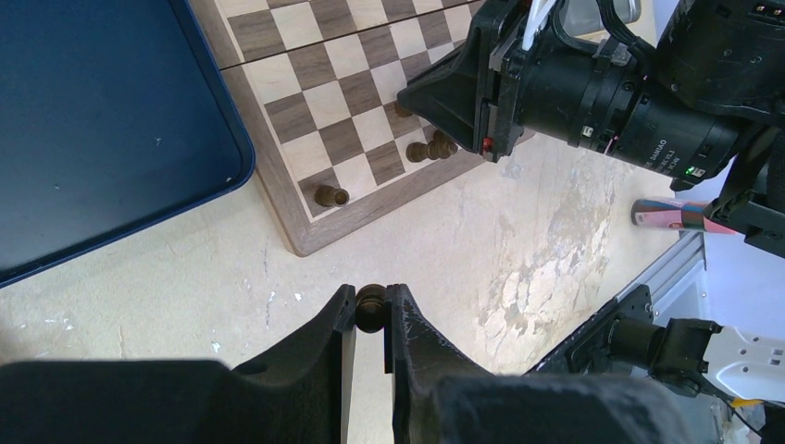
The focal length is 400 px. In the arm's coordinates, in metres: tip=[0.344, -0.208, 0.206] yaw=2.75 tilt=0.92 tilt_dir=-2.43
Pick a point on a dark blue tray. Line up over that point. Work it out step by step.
Dark blue tray: pixel (126, 147)
Going straight down, the gripper lands at: (261, 249)
Gap right in the image: about -0.088 m
Gap up in the image: about 0.072 m
Image right, in the arm's axes = (cos(yaw), sin(yaw)) = (cos(2.75), sin(2.75)) = (-0.924, 0.382)
Image up, in the arm's axes = (-sin(yaw), cos(yaw)) = (-0.382, -0.924)
Move = gap right * image right + gap up * image up = -0.088 * (-0.924, 0.382) + 0.072 * (-0.382, -0.924) = (0.054, -0.100) m
Goal = tip + move = (0.344, -0.208) + (0.054, -0.100) = (0.398, -0.308) m
Length of the move = sqrt(0.054^2 + (-0.100)^2) = 0.114 m
Lined up before moving (within 0.02 m)? 0.114 >= 0.02, so no
